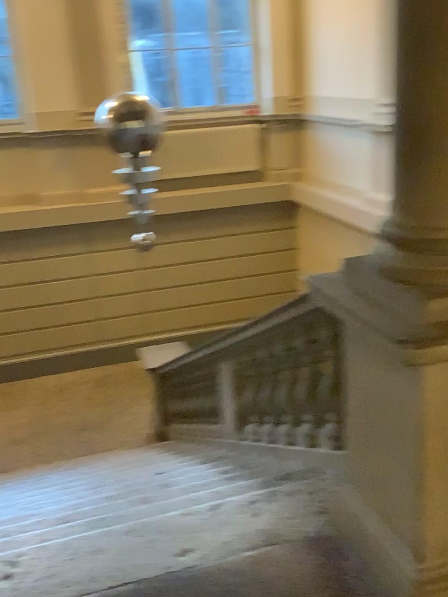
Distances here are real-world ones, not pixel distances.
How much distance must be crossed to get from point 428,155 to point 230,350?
2.25m

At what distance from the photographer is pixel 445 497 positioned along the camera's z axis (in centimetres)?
211

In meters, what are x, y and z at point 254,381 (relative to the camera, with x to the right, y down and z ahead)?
(0.16, 0.44, 3.97)

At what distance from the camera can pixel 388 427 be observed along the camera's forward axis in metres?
2.05

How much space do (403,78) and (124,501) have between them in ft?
7.41

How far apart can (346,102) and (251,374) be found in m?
2.16

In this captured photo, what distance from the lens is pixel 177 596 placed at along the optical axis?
7.57 feet

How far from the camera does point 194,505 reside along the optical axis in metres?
2.90

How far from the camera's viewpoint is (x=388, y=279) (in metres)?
1.99

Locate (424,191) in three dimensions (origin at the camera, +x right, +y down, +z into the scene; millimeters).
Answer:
(519, -278, 1924)

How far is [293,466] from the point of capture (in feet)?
11.1

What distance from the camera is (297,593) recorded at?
2.27 m

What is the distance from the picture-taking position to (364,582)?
2.24m

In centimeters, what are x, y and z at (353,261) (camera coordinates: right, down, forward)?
(37, -10, 213)

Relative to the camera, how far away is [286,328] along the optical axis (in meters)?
3.31
